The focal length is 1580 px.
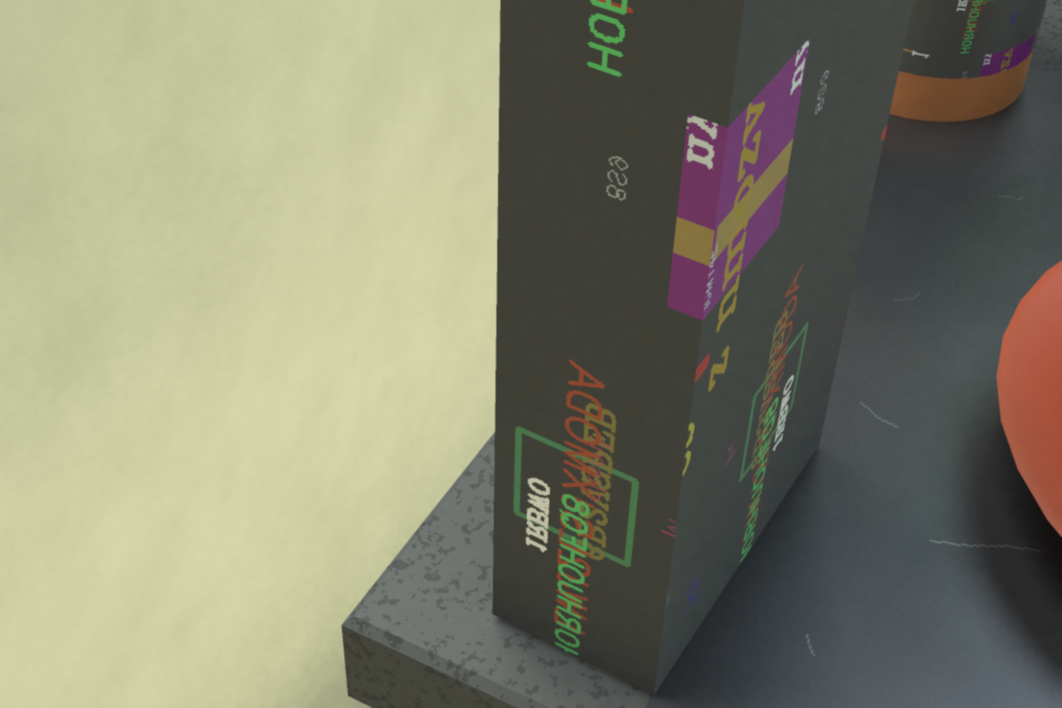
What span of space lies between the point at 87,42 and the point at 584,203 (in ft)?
1.36

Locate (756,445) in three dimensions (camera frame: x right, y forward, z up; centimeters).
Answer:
(4.5, 31.3, -1.8)

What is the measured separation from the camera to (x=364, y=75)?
810 millimetres

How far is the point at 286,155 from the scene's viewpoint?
2.523 feet

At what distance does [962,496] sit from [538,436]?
0.12 m

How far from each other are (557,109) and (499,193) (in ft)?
0.07

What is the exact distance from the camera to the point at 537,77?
0.24m

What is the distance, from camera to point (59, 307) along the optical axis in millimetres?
650

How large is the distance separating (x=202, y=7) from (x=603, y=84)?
0.47 m

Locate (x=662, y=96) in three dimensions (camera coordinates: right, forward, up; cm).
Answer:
(1.9, 22.7, 3.7)

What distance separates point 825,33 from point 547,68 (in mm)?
46

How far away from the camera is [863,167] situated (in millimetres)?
304

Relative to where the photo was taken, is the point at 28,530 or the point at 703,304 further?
the point at 28,530

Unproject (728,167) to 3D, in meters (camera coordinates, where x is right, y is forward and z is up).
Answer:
(0.029, 0.231, 0.027)

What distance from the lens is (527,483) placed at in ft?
0.97

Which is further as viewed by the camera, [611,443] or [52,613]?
[52,613]

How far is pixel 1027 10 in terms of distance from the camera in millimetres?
452

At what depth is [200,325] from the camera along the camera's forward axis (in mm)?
752

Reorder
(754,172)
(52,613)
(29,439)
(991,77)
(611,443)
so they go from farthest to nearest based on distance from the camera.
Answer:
(52,613)
(29,439)
(991,77)
(611,443)
(754,172)

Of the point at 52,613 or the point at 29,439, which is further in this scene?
the point at 52,613

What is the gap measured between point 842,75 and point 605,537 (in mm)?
94

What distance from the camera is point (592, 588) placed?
0.31 meters

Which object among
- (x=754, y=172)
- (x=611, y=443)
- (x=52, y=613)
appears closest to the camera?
(x=754, y=172)
